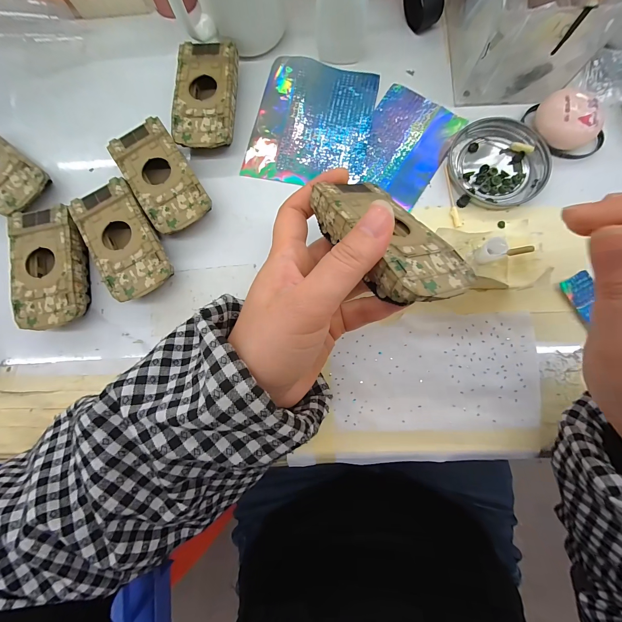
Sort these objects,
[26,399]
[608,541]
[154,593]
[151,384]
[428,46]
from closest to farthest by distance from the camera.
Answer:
[151,384], [608,541], [26,399], [428,46], [154,593]

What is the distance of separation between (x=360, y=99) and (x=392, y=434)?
0.291 meters

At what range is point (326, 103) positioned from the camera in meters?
0.261

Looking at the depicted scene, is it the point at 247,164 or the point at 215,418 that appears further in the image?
the point at 247,164

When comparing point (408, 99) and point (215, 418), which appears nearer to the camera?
point (215, 418)

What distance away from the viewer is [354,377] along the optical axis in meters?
0.220

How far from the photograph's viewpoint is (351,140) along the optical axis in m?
0.254

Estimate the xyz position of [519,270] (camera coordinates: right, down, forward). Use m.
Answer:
(0.143, -0.028, 0.193)

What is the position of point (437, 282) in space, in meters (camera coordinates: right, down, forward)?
(0.059, -0.013, 0.131)

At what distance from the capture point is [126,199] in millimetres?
228

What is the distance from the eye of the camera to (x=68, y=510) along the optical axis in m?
0.154

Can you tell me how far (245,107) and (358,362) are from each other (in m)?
0.254

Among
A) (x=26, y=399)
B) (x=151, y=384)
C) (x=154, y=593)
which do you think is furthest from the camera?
(x=154, y=593)

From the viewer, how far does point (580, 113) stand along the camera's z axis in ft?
0.722

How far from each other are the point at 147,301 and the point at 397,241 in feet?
0.684

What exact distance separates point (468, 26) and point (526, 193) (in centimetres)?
16.9

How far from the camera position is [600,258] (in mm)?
121

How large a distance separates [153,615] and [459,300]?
574 millimetres

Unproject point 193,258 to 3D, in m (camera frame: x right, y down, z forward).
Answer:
(-0.101, -0.045, 0.242)

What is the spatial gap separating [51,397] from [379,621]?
29.5 cm

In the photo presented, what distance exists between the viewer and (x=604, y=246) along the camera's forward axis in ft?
0.386

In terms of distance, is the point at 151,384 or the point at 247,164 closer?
the point at 151,384

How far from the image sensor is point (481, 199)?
0.236 meters
